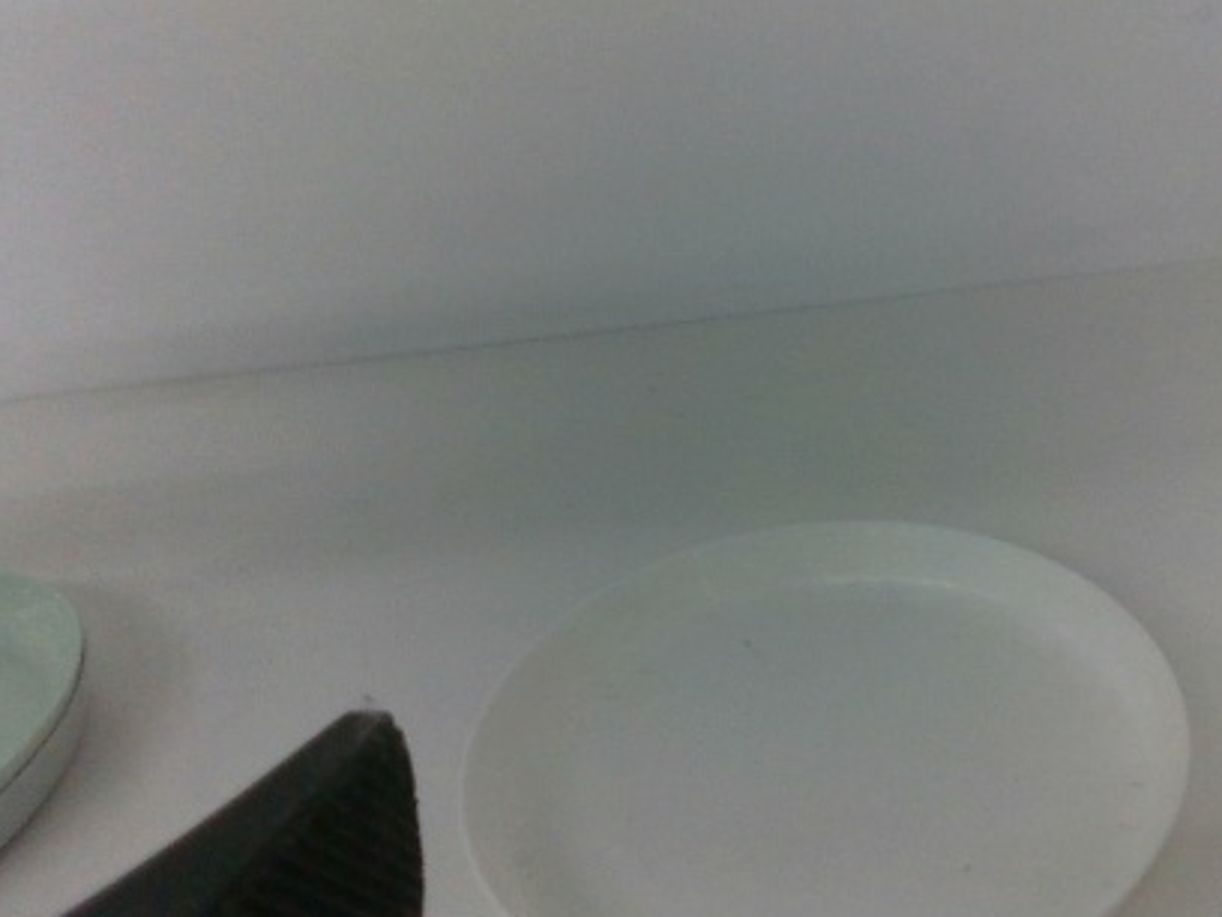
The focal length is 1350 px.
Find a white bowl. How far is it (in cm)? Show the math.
Pixel: (831, 750)
Endpoints: (468, 758), (1190, 758)
Apparent size = 1190 - 468 = 722 px
Actual size ≈ 18.2 cm
Depth = focal length × actual size / apparent size = 1350 × 18.2 / 722 = 34.0 cm
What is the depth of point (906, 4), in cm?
57.5
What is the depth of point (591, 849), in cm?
34.3
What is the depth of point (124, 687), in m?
0.44
